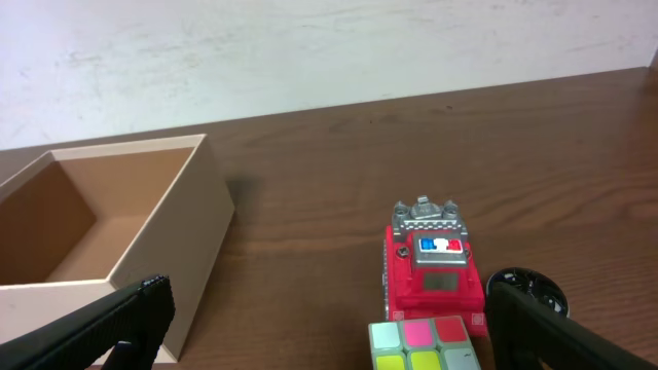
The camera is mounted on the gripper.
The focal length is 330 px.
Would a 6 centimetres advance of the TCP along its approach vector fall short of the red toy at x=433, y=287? yes
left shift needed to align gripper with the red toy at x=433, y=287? no
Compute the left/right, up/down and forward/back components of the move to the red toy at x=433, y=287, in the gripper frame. 7.0 centimetres to the right; 8.2 centimetres down; 9.9 centimetres forward
